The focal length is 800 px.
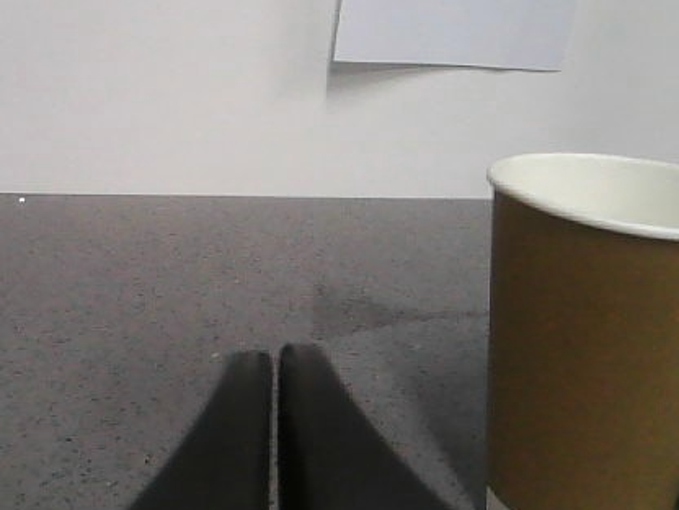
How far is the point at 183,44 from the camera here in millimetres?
620

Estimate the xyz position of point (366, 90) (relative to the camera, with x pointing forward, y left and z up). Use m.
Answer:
(0.659, -0.022, 0.135)

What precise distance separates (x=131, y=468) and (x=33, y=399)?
0.069 m

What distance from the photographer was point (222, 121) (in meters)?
0.648

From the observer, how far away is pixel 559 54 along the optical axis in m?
0.675

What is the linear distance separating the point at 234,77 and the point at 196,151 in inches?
2.68

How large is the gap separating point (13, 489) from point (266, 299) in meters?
0.199

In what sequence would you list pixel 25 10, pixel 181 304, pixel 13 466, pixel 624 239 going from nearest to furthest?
1. pixel 624 239
2. pixel 13 466
3. pixel 181 304
4. pixel 25 10

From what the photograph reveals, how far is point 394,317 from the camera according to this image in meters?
0.458

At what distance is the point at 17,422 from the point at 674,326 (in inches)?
9.81

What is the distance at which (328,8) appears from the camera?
0.631 m

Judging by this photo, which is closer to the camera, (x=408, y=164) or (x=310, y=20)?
(x=310, y=20)

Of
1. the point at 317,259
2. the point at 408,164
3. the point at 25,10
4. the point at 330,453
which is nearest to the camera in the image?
the point at 330,453

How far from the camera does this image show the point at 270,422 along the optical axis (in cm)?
9.6

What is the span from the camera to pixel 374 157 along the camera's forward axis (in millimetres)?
681

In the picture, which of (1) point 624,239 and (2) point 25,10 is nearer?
(1) point 624,239

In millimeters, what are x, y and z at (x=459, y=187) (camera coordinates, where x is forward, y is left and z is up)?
(702, -103, 58)

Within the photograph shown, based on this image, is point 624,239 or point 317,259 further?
point 317,259

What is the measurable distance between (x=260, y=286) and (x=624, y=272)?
272 mm

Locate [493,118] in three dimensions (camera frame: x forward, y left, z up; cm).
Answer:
(68.7, -12.9, 11.5)

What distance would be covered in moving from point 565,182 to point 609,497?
111 mm

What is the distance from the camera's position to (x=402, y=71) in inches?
25.92

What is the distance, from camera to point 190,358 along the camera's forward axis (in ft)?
1.291
